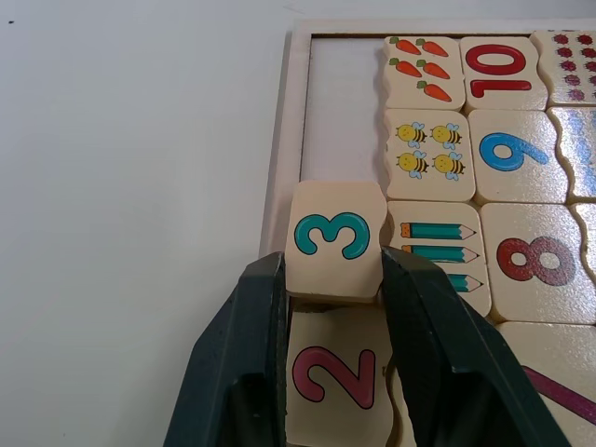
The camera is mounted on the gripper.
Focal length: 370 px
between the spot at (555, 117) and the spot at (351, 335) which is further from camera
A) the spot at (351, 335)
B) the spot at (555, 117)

B

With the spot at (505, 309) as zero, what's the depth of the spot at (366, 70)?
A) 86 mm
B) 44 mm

B

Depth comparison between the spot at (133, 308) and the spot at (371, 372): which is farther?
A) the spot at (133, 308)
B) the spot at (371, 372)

A

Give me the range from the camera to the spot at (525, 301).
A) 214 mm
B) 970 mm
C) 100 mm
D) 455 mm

C

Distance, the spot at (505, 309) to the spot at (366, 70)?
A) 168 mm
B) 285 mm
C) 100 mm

C

